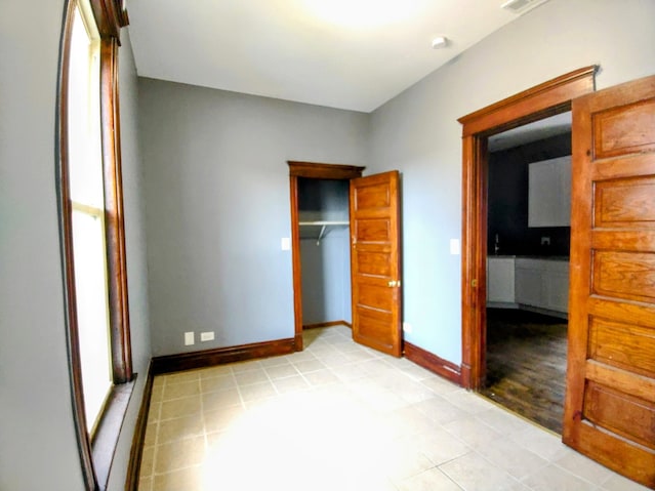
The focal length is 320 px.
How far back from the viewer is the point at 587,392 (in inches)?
74.0

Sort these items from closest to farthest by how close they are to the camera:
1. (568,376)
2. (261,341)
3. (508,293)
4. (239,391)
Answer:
(568,376) → (239,391) → (261,341) → (508,293)

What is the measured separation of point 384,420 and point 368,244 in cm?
190

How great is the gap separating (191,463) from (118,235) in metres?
1.38

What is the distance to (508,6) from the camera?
2.09m

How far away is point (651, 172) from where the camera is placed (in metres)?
1.59

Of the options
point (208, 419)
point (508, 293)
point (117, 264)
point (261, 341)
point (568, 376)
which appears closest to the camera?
point (117, 264)

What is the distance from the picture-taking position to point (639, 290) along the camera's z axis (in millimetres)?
1655

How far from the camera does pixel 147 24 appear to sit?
7.37 feet

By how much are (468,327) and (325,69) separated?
2584 mm

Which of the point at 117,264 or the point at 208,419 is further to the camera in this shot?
the point at 208,419

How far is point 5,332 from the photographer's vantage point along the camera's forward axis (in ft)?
1.74

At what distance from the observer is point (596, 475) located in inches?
68.8

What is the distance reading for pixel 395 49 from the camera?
2610 millimetres

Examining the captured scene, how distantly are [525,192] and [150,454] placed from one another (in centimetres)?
603

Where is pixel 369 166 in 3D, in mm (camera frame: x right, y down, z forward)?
(526, -984, 4012)

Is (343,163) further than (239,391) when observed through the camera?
Yes

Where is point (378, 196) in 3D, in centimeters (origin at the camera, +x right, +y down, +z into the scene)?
(57, -55, 357)

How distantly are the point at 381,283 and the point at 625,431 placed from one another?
2.17 meters

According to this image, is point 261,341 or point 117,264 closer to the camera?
point 117,264

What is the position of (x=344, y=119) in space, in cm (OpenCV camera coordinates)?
(21, -153, 391)

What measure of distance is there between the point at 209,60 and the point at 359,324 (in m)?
3.12

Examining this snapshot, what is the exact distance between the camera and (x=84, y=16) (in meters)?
1.44
